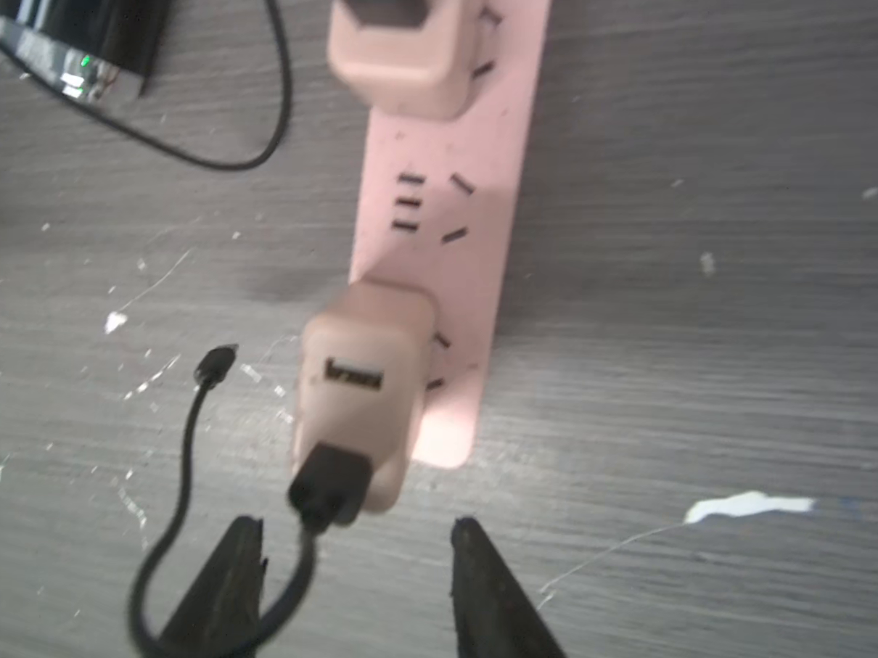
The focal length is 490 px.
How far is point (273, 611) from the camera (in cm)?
10.4
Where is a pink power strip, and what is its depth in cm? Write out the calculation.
Location: (442, 172)
Opposite edges: (369, 123), (525, 147)
Span in the image = sqrt((525 - 369)^2 + (147 - 123)^2) = 158 px
Physical span: about 4.3 cm
Depth = focal length * physical span / span in the image = 490 * 4.3 / 158 = 13.3 cm
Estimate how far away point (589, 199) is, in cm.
15.3
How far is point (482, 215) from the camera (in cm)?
13.2
